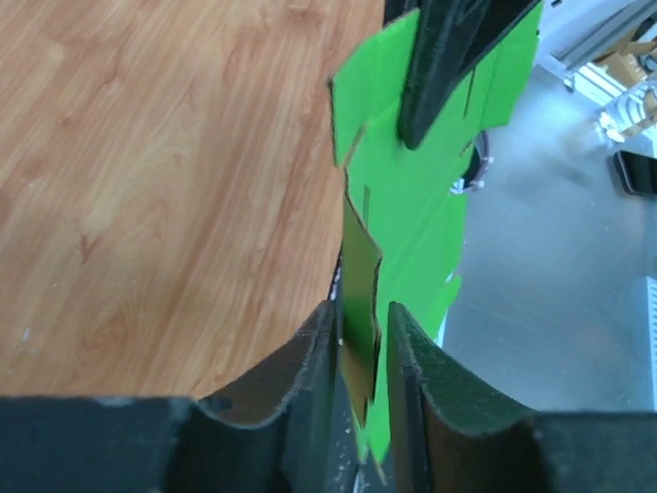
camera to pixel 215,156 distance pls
roughly 18.0 in
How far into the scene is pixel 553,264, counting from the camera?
roughly 23.2 in
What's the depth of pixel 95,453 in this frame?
roughly 1.3 in
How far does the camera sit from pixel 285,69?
roughly 20.6 in
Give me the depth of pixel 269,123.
roughly 19.4 in
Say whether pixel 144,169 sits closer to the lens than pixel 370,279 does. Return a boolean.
false
